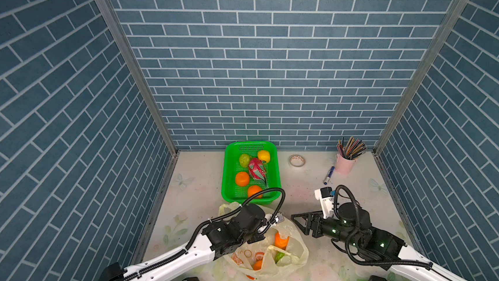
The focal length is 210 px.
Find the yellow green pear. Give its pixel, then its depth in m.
(244, 159), 1.109 m
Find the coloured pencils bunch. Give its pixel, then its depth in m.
(351, 150), 1.076 m
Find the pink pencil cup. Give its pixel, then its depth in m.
(343, 166), 1.106 m
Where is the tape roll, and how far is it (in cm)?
(296, 161), 118.8 cm
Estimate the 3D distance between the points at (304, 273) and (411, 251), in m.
0.428
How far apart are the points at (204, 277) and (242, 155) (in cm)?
58.1
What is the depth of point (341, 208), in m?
0.549
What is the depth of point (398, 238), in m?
0.524
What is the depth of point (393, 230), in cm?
94.5
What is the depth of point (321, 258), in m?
0.857
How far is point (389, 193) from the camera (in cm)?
106.7
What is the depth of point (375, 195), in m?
1.055
